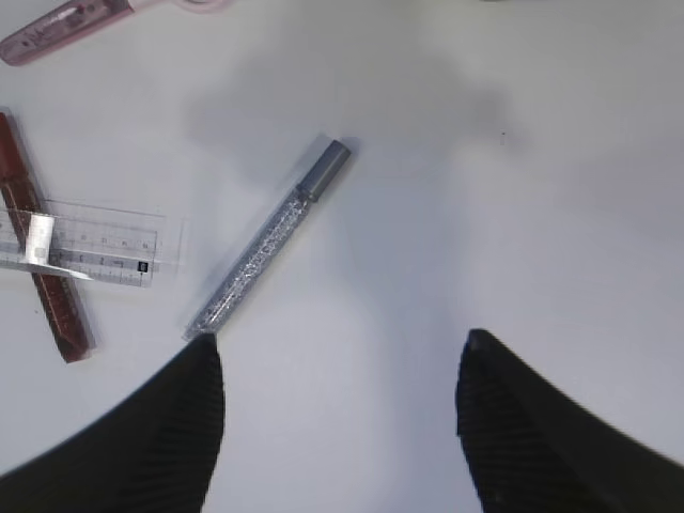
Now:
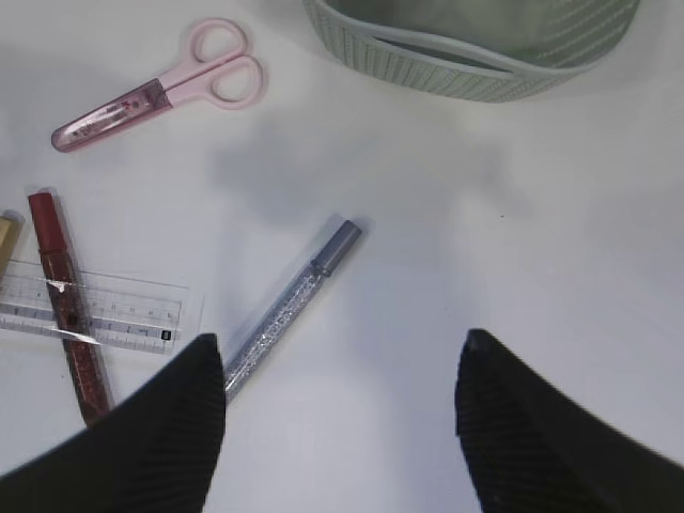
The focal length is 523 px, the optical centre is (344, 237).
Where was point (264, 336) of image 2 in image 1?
[248, 266]
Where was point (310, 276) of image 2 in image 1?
[296, 201]
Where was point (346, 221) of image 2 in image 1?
[334, 141]
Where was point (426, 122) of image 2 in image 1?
[422, 26]
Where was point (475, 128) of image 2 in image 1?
[475, 33]
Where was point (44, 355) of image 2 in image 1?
[13, 288]
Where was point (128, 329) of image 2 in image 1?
[102, 261]
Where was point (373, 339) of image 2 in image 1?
[364, 267]
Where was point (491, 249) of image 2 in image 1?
[490, 169]
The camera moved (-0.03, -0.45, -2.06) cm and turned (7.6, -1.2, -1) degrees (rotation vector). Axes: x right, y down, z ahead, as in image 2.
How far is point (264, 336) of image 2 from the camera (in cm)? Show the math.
Same point in image 1: (248, 266)
Lens distortion: small
Without the rotation = (248, 266) rotated by (-7.6, 1.2, 1) degrees = (257, 335)
Parallax in x = 257 − 264 = -7 px, too small to triangulate
Depth ≈ 28.7 cm
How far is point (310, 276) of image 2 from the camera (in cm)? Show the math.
Same point in image 1: (296, 201)
Lens distortion: small
Without the rotation = (296, 201) rotated by (-7.6, 1.2, 1) degrees = (307, 270)
Parallax in y = 270 − 276 = -6 px, too small to triangulate
Depth ≈ 28.9 cm
